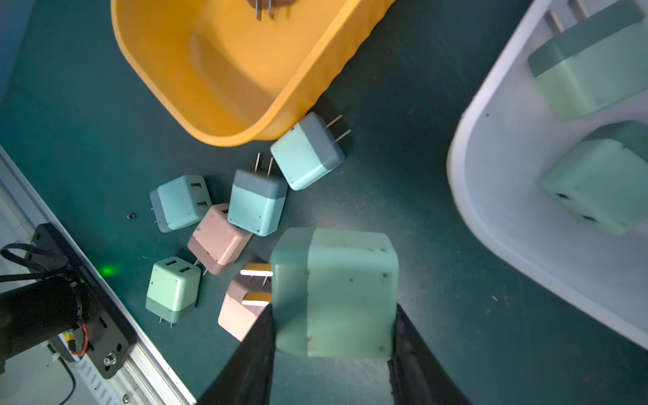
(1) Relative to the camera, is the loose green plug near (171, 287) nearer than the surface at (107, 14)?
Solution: yes
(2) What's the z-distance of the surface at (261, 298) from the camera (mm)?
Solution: 189 mm
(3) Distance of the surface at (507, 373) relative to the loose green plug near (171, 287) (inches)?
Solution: 11.2 in
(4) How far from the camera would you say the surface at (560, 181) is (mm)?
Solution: 137 mm
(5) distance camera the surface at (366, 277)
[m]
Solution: 0.081 m
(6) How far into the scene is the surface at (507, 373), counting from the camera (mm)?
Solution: 164 mm
